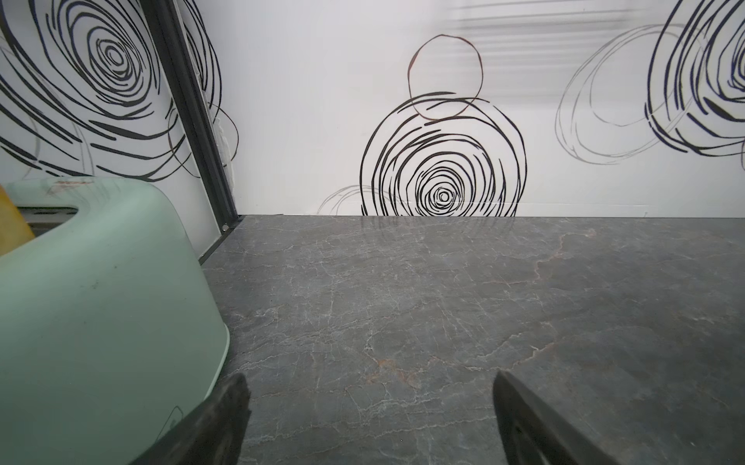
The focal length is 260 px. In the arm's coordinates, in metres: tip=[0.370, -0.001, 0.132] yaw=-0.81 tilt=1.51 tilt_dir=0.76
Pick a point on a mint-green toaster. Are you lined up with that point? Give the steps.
Mint-green toaster: pixel (115, 331)
Where the gripper would land if lowered straight down: below the image
Error right in the image ≈ -0.132 m
Error up in the image ≈ 0.037 m
Image right, in the arm's axes = (cos(yaw), sin(yaw)) = (cos(-0.81), sin(-0.81)) = (0.689, -0.724)
Image up, in the arm's axes = (-sin(yaw), cos(yaw)) = (0.724, 0.689)
Move = error right × image right + error up × image up = -0.132 × (0.689, -0.724) + 0.037 × (0.724, 0.689) = (-0.064, 0.121) m
Target = tip + move = (0.370, -0.001) + (-0.064, 0.121) = (0.306, 0.120) m
Length of the move = √((-0.064)² + 0.121²) = 0.137 m
Lined up (within 0.02 m)? 0.137 ≥ 0.02, so no
